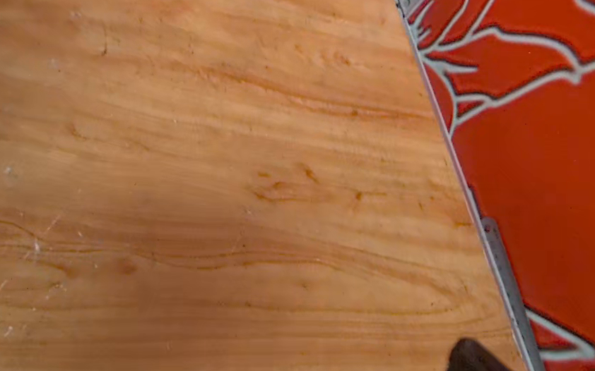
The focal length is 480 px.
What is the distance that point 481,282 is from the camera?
0.375 meters

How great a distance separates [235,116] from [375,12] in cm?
22.3

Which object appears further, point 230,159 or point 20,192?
point 230,159

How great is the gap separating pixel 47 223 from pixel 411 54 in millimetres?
362

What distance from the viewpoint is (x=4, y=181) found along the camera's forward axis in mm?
232

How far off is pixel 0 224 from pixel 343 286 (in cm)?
20.0

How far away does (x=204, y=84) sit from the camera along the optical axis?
0.328 metres

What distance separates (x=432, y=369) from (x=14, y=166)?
0.872ft

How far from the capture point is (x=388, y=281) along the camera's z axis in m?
0.334

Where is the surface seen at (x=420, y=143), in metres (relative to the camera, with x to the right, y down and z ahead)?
(0.098, -0.036, 0.415)

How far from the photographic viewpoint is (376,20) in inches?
18.44

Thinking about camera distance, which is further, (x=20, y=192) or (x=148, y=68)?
(x=148, y=68)

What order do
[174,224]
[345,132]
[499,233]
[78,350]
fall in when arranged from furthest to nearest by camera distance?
[499,233] > [345,132] > [174,224] > [78,350]

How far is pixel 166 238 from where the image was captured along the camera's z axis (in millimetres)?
267

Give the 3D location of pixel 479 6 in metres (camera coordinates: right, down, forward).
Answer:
(0.182, -0.173, 0.500)

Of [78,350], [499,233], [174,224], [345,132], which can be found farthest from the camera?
[499,233]

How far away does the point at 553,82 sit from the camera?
43.0cm

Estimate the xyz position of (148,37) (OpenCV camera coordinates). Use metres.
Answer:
(-0.108, -0.100, 0.321)

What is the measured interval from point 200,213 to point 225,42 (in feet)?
0.457

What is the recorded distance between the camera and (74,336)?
0.223 metres

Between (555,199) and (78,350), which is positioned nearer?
(78,350)

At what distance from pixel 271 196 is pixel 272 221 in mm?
17

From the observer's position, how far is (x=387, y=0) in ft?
1.629
